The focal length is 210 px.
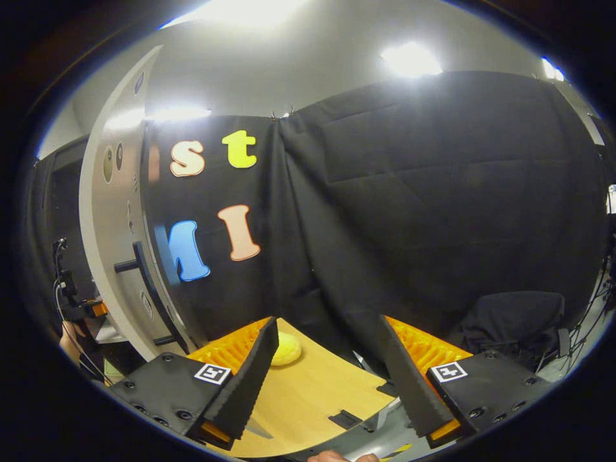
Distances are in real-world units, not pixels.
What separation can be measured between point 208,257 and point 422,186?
1.00m

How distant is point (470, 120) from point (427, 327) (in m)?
1.04

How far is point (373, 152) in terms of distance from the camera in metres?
0.81

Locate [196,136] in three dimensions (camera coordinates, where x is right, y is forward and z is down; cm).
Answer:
(-62.7, 89.8, -58.6)

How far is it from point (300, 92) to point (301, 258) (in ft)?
3.97

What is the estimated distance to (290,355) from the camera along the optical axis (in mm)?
597

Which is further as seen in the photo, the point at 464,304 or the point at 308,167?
the point at 308,167

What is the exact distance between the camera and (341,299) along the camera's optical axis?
3.121 ft

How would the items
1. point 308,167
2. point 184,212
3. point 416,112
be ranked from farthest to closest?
point 308,167 > point 184,212 > point 416,112

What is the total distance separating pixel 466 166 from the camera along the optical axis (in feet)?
1.88

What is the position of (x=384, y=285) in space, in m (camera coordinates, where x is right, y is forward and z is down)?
(0.336, 0.841, 0.278)

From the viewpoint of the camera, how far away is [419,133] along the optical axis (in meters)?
0.67

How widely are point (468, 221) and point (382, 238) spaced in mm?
371

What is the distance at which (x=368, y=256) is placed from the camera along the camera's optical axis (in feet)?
2.89

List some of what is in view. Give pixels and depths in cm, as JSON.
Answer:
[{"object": "small round yellow coaster", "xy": [287, 350], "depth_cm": 60.9}]

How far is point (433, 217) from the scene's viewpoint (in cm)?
68.9

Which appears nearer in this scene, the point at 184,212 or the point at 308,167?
the point at 184,212

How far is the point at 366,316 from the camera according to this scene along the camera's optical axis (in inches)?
34.84
